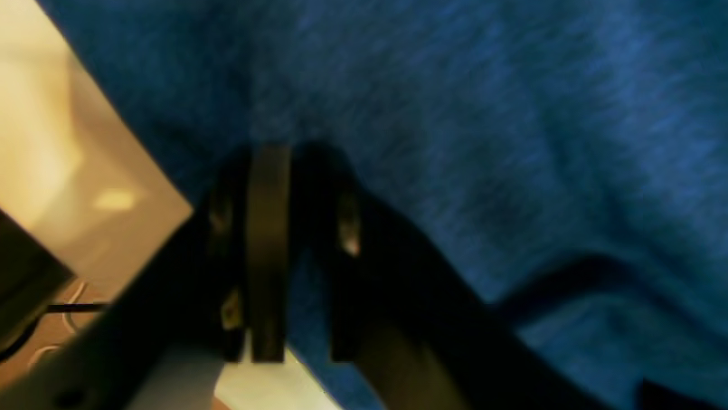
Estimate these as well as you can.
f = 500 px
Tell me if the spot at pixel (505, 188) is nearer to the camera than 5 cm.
No.
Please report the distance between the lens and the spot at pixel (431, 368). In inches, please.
About 2.5 in.
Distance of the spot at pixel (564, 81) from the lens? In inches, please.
4.2 in.
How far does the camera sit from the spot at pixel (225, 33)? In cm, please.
10.2 cm.
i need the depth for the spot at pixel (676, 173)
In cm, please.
Estimated at 11.3 cm.
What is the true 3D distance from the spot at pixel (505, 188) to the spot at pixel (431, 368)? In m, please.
Just about 0.059 m.
